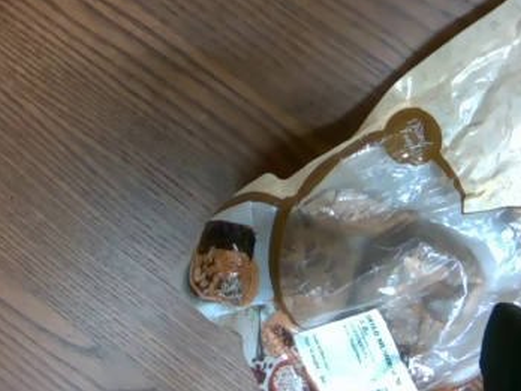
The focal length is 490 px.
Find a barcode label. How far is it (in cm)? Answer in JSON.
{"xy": [355, 367], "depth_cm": 20.8}
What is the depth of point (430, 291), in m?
0.198
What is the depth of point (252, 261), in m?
0.202
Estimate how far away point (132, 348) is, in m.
0.261
